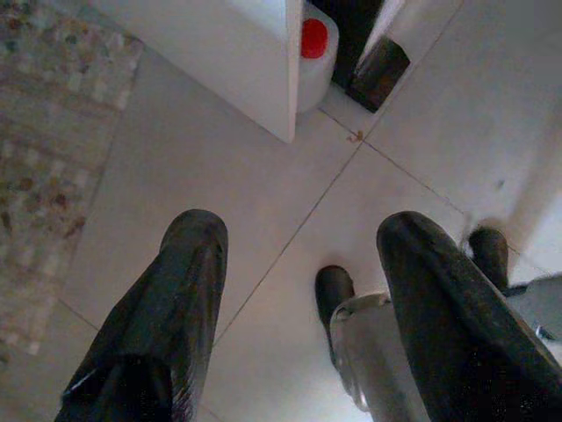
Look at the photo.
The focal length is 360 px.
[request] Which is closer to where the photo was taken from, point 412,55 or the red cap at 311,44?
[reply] The red cap at 311,44, I think.
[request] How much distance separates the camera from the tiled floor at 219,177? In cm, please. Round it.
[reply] The camera is 63 cm from the tiled floor at 219,177.
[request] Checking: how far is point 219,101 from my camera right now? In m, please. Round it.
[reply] Around 0.63 m.
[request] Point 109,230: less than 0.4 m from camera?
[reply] no
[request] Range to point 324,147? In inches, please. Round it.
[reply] Depth: 25 in.
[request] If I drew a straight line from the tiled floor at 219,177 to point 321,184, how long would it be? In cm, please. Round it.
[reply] My estimate is 18 cm.
